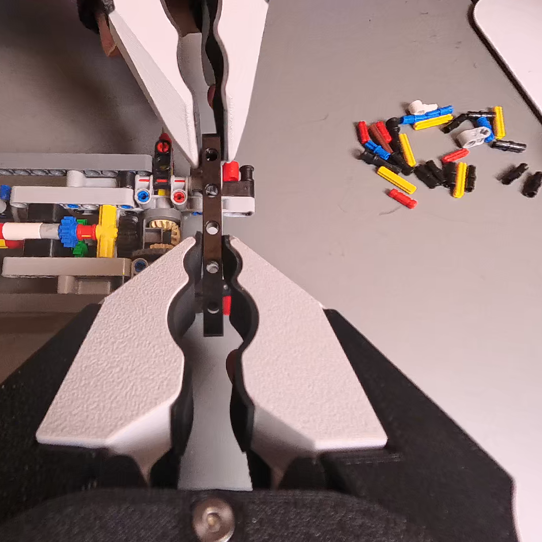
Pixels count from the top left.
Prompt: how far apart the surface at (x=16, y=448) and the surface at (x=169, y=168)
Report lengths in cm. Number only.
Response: 12.9

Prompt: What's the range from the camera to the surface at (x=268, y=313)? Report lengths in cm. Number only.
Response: 9.4

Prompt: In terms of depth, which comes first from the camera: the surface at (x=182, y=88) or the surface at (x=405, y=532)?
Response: surface at (x=405, y=532)

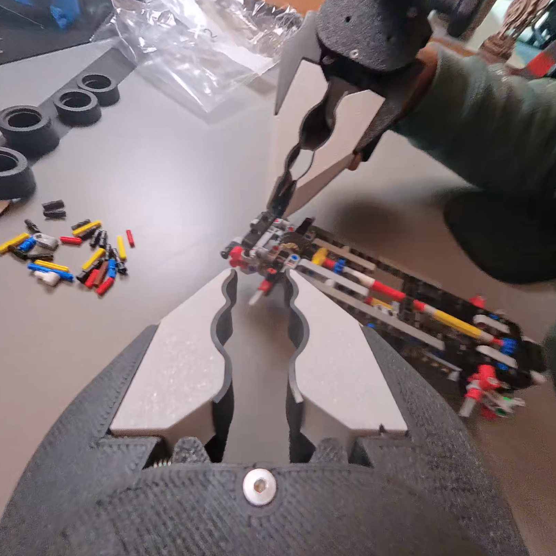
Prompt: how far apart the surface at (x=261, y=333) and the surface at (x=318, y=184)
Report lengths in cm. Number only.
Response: 12.2

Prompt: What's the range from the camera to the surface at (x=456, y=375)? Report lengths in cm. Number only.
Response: 19.5

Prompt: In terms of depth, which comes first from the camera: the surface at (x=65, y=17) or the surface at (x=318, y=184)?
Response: surface at (x=318, y=184)

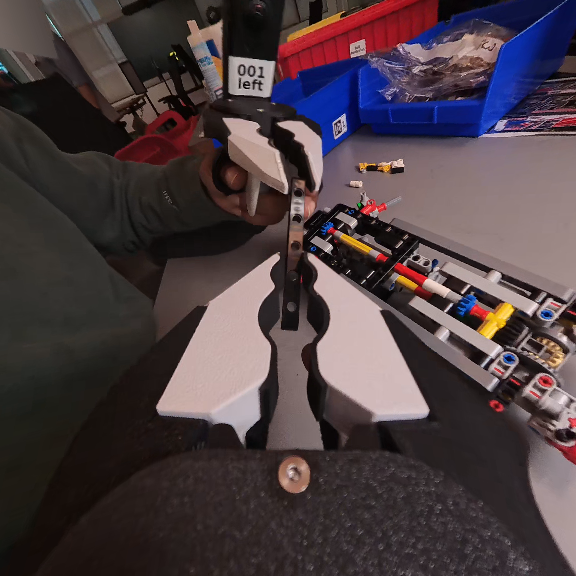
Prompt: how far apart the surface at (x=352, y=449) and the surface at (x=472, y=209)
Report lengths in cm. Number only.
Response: 31.1

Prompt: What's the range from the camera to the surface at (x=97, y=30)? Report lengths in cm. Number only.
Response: 475.3

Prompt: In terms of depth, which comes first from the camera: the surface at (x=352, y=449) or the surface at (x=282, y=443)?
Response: surface at (x=352, y=449)

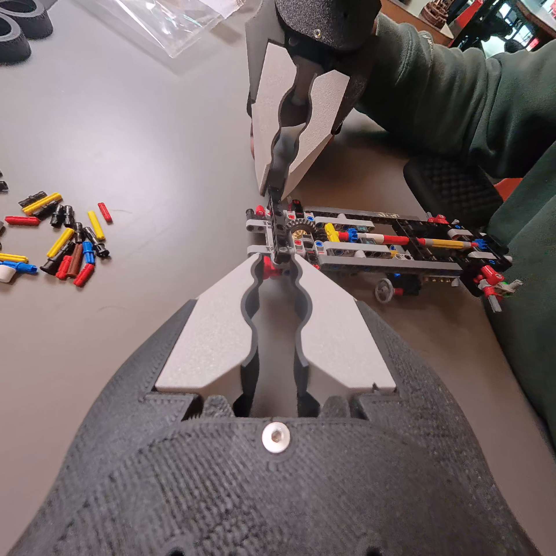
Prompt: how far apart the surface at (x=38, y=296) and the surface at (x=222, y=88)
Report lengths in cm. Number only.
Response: 28.2

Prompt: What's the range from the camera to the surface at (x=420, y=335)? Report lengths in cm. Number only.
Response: 23.0

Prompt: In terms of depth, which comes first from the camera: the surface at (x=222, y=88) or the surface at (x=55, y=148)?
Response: surface at (x=55, y=148)

